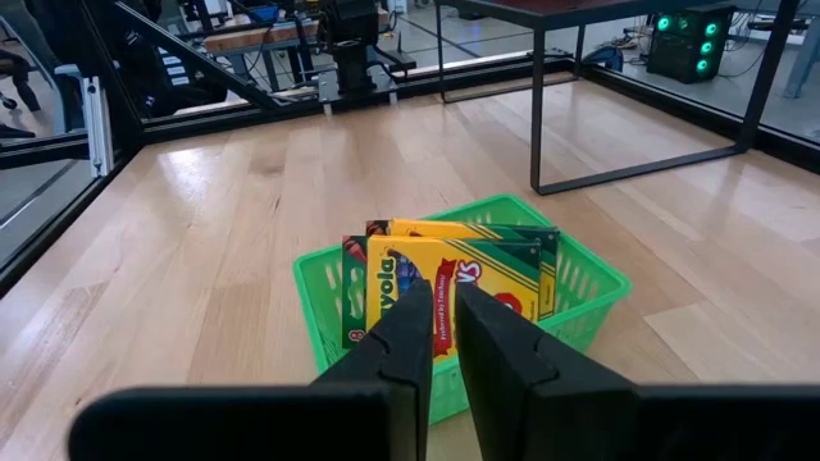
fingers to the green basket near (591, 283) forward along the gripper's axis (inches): 4
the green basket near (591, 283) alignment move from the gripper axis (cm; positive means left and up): -9, -5
